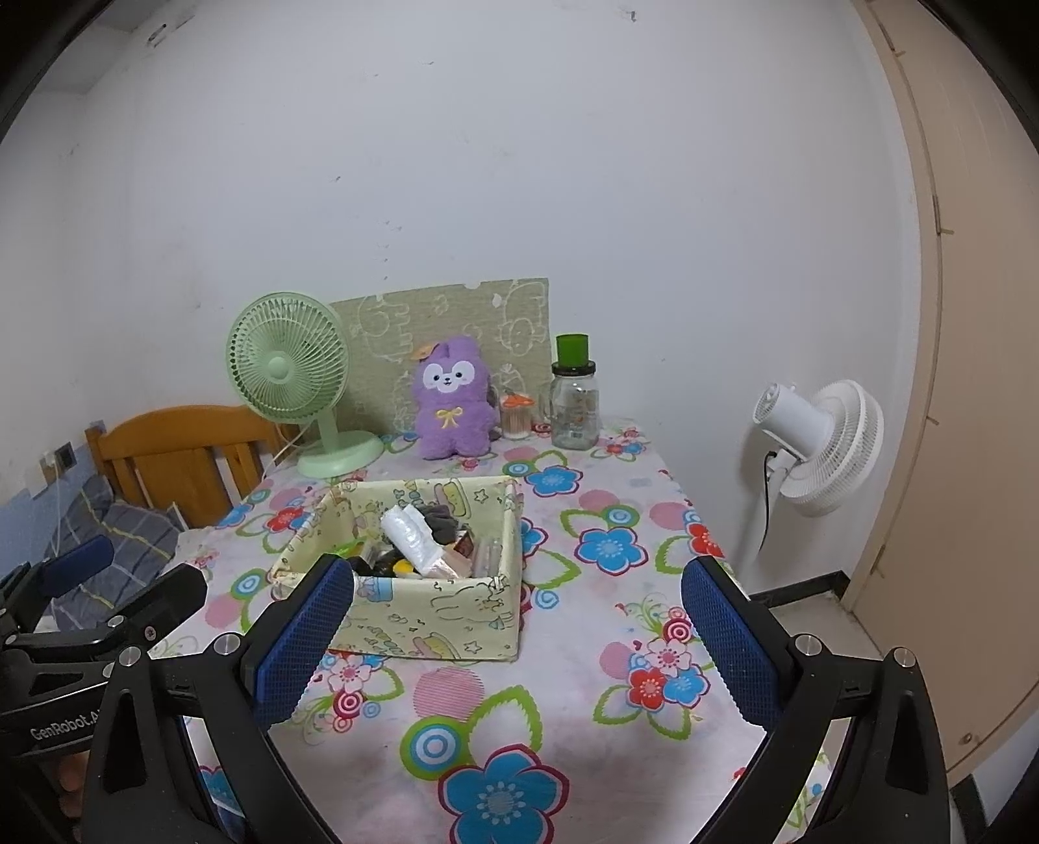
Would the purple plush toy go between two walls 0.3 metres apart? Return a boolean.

true

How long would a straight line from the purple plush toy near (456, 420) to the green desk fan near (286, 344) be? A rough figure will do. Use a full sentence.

The real-world distance between the purple plush toy near (456, 420) and the green desk fan near (286, 344) is approximately 0.30 metres.

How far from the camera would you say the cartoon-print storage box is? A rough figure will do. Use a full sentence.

From the viewpoint of this photo, the cartoon-print storage box is 0.27 metres away.

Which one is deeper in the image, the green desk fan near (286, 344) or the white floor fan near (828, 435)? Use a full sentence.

In this photo, of the white floor fan near (828, 435) and the green desk fan near (286, 344), the more distant one is the white floor fan.

